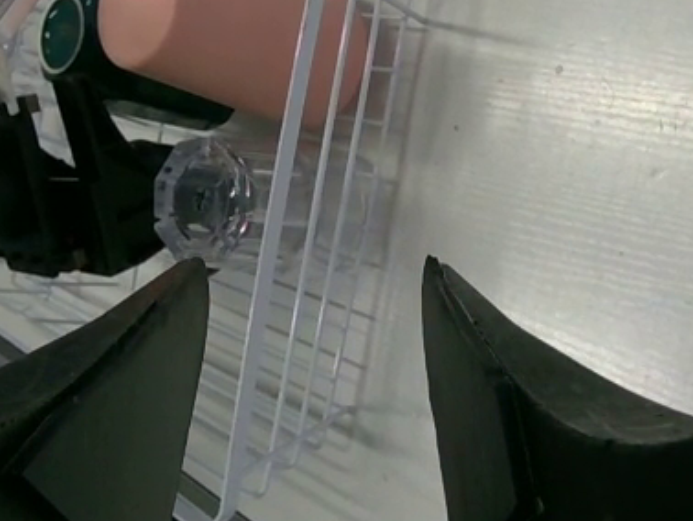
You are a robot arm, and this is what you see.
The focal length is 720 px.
- How far is point (325,219) from where the picture was taken? Reply in plain English.
- It's 0.449 m away.
- Give me the range from the camera to point (98,397). Reply in plain English.
- I'd estimate 0.084 m.
- Camera-to-point (613,167) range? Reply in plain English.
- That's 0.342 m.
